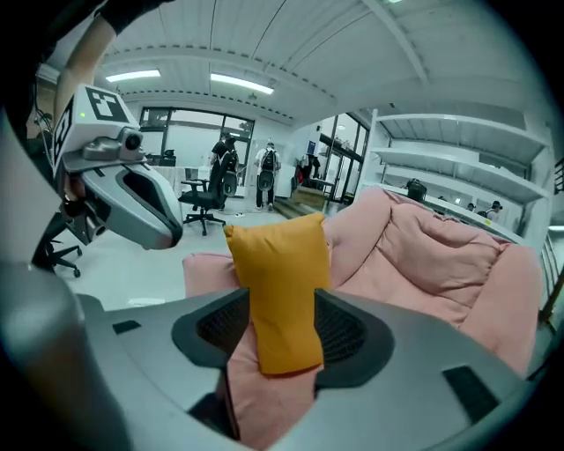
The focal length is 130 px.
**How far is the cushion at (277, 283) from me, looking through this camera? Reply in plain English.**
Roughly 0.20 metres.

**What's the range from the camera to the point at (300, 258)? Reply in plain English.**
Roughly 0.21 metres.

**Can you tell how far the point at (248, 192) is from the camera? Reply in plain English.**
It's about 3.94 metres away.

